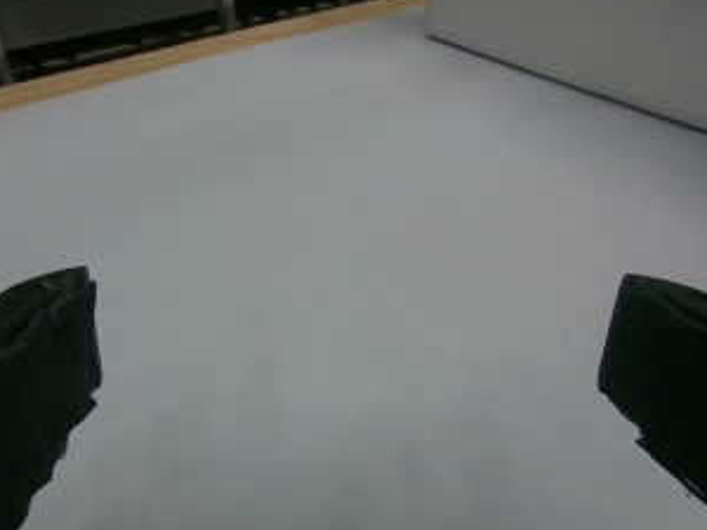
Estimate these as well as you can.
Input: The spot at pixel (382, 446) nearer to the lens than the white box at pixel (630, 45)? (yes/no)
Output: Yes.
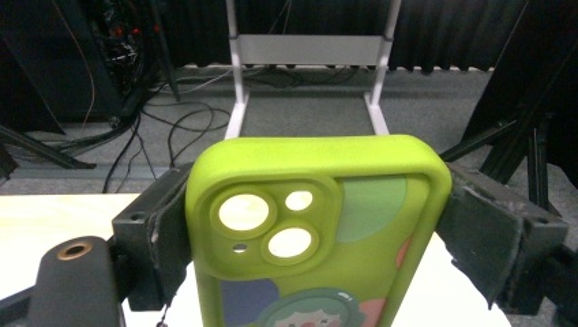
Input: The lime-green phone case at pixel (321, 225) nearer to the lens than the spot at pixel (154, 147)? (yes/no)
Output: Yes.
